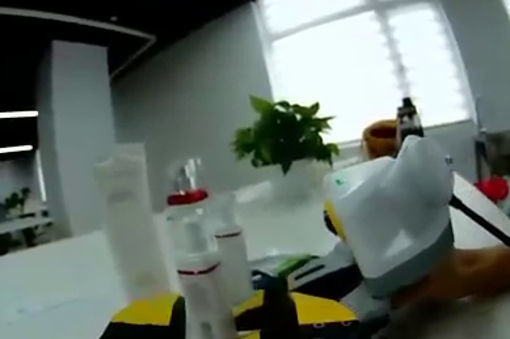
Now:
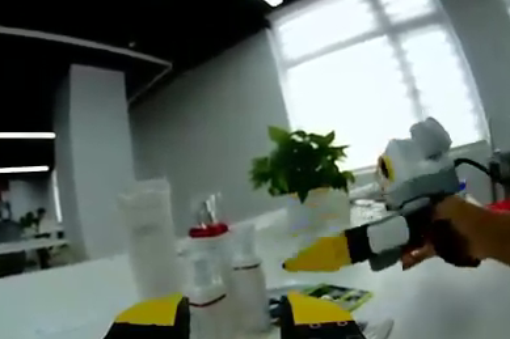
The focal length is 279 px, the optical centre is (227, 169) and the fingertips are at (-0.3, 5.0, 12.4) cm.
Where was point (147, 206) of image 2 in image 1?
[122, 172]
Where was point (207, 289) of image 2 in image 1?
[203, 256]
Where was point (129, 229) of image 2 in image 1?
[104, 196]
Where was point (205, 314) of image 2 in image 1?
[203, 283]
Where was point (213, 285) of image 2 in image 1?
[209, 252]
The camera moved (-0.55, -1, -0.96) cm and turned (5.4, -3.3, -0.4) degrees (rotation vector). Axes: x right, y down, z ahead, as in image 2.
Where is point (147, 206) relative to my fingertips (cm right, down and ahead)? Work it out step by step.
Match in image 1: (122, 172)
Lens distortion: small
With the camera's turn undone = (122, 172) rotated by (-5.4, 3.3, 0.4) degrees = (139, 197)
Parallax in y = 197 - 206 = -9 px, too small to triangulate
Depth by eye ≈ 25.2 cm
Right of the camera ≈ -7.5 cm
Down from the camera ≈ 3.4 cm
From the fingertips = (right, down, depth) - fingertips = (-7.5, 3.4, 25.2) - (-0.3, 5.0, 12.4) = (-7.2, -1.6, 12.8) cm
Between the fingers? no
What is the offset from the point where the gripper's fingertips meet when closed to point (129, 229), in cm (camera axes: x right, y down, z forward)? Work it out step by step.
Match in image 1: (104, 196)
Lens distortion: small
With the camera's turn undone = (104, 196) rotated by (-5.4, 3.3, 0.4) degrees = (121, 221)
Parallax in x = 121 - 129 = -8 px, too small to triangulate
Depth by eye ≈ 24.1 cm
Right of the camera ≈ -9.1 cm
Down from the camera ≈ 5.5 cm
From the fingertips = (right, down, depth) - fingertips = (-9.1, 5.5, 24.1) - (-0.3, 5.0, 12.4) = (-8.8, 0.5, 11.7) cm
Between the fingers? no
